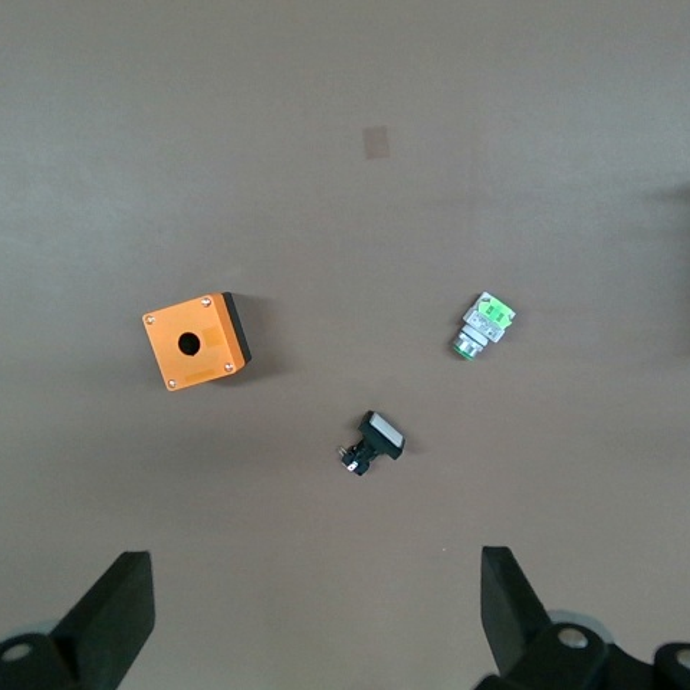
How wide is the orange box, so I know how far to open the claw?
It's about 8.4 cm across.
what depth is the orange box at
It's roughly 53.2 cm from the lens.
